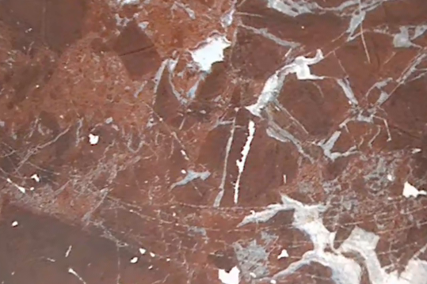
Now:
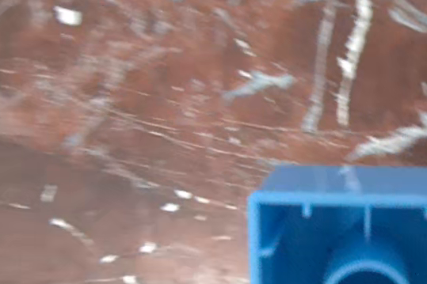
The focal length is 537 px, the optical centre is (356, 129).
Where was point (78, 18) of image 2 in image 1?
[98, 140]
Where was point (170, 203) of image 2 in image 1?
[134, 257]
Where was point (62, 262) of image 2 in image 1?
out of view
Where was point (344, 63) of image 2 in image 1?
[238, 163]
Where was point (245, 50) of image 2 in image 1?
[185, 156]
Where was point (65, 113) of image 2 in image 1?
[84, 199]
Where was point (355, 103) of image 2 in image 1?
[243, 188]
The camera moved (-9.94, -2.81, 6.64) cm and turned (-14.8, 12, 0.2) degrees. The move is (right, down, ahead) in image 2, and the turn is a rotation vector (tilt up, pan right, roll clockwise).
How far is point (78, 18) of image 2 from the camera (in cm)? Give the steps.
Match in image 1: (98, 140)
Lens distortion: small, but non-square pixels can throw off triangulation
Depth: about 17.0 cm
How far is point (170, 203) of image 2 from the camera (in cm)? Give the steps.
Match in image 1: (134, 257)
Lens distortion: small, but non-square pixels can throw off triangulation
Depth: about 16.9 cm
